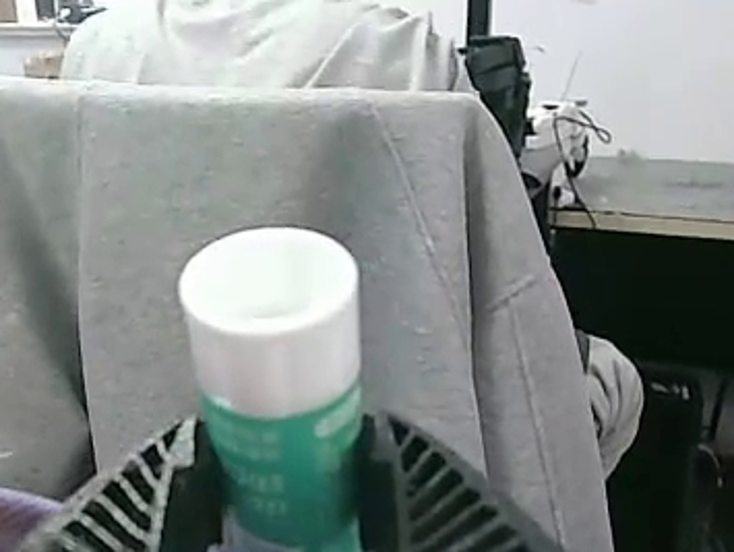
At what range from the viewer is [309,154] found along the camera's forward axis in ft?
1.76

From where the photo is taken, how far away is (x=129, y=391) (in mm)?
567

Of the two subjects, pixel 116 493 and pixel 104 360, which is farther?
pixel 104 360

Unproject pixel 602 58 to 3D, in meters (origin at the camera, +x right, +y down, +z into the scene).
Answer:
(0.420, -0.387, 1.692)

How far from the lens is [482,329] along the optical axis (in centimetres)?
56.9

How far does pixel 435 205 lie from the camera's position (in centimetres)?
53.7

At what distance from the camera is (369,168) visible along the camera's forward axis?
53.2 centimetres

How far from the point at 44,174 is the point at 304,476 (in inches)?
20.19

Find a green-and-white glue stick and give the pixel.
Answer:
(271,313)

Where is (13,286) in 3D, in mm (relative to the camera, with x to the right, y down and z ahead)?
(-227, 7, 596)

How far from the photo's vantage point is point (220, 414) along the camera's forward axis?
119 mm

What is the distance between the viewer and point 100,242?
56.8 cm

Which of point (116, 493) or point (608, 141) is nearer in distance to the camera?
point (116, 493)

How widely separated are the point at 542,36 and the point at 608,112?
0.18 metres

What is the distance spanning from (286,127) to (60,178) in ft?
0.51

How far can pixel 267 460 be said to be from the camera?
12.0 cm
